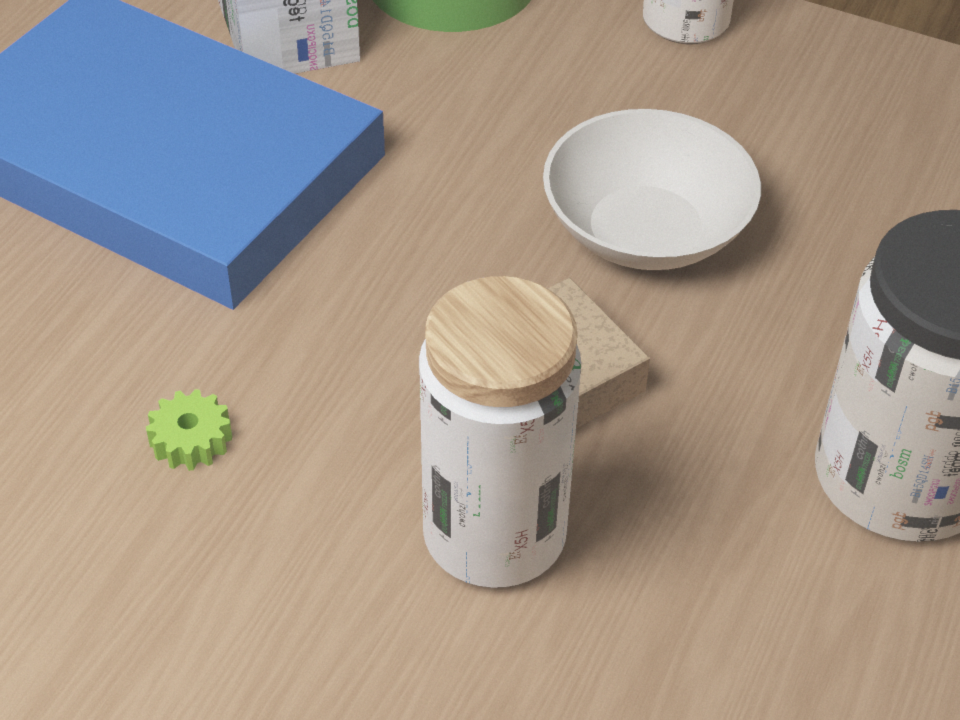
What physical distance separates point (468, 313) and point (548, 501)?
0.094m

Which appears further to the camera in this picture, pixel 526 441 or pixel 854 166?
pixel 854 166

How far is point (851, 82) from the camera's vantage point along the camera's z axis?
38.53 inches

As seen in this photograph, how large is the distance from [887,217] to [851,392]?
0.699 feet

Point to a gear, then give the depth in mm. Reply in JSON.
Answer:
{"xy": [189, 429], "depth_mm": 785}

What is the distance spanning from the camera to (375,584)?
2.441 ft

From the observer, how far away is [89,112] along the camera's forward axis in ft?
2.957

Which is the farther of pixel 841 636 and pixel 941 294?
pixel 841 636

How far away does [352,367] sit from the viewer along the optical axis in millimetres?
828

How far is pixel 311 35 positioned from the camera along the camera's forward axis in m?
0.960

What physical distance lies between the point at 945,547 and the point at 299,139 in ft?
1.280

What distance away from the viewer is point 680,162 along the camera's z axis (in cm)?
90.9

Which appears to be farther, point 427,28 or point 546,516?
point 427,28

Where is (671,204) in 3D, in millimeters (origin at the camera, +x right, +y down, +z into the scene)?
(103, -84, 903)

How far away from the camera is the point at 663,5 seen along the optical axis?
0.982 meters

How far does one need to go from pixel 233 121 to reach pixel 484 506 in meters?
0.310

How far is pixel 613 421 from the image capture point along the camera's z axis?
2.650 feet

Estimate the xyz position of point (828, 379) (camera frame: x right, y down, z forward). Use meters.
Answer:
(0.172, 0.010, 0.827)
